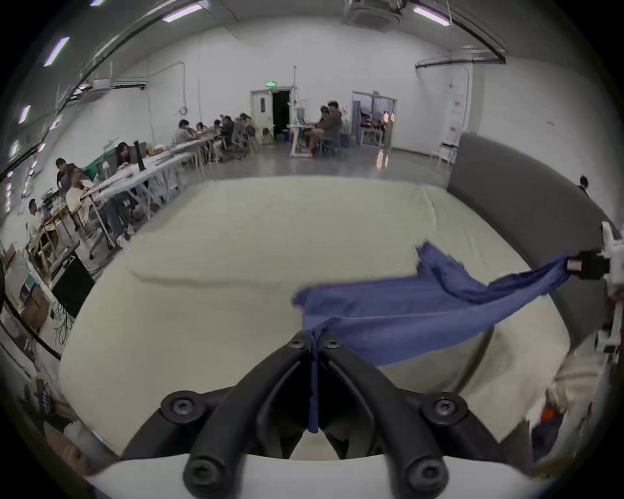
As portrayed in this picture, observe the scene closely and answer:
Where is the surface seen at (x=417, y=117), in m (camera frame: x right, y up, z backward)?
(4.098, 5.141, -5.213)

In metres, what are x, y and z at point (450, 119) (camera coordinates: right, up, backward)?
(5.570, 5.279, -4.796)

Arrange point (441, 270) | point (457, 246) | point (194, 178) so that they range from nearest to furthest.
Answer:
1. point (441, 270)
2. point (457, 246)
3. point (194, 178)

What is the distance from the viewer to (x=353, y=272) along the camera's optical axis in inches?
19.72

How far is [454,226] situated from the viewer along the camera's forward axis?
2.389ft

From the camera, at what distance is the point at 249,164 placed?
3489 millimetres

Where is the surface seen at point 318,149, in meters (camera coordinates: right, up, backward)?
(0.155, 2.430, -4.060)

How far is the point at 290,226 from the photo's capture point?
67.5 cm

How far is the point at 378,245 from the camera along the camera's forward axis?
0.598m

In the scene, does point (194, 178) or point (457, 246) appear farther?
point (194, 178)

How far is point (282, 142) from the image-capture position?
5933 mm

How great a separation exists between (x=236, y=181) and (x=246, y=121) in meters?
4.449

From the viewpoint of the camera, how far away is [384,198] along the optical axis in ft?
3.055

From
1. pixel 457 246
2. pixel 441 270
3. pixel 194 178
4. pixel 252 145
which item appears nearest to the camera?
pixel 441 270

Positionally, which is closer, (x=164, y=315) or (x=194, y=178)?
(x=164, y=315)

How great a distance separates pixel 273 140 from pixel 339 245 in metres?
6.671

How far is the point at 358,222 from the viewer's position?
71.5 centimetres

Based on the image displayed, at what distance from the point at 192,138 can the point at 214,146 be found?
696mm

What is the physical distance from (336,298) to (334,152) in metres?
4.914

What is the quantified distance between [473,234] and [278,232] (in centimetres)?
91.8

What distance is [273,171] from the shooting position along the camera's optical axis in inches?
118.84

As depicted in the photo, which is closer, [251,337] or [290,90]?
[251,337]

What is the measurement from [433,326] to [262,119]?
7.150 metres
